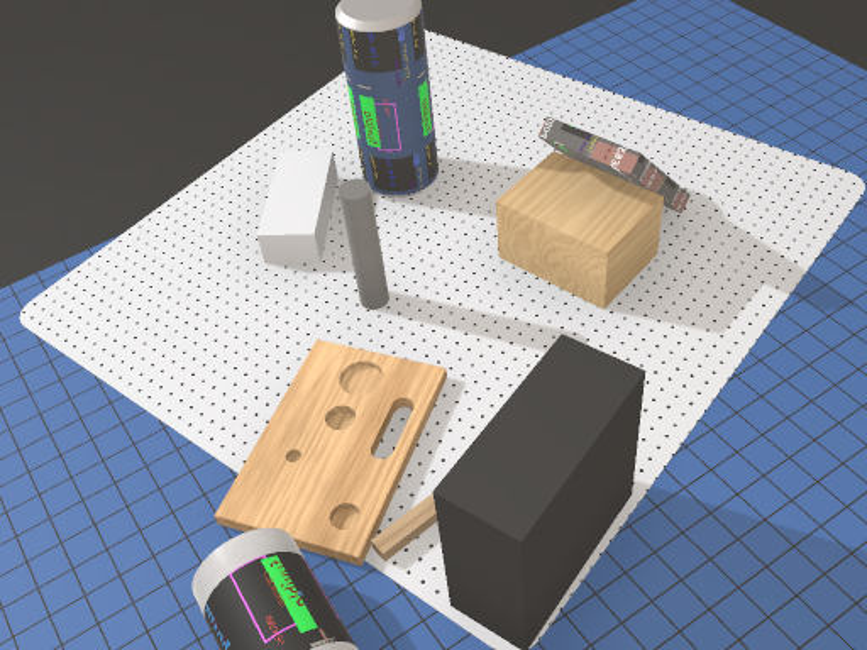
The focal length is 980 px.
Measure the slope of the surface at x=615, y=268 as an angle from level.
90°.
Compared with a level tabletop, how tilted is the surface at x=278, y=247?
90°.
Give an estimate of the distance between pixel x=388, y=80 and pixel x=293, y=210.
105 millimeters.
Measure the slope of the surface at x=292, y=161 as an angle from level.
0°.
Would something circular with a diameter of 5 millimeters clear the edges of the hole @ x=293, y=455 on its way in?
Yes.
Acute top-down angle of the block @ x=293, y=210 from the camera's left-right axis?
86°.
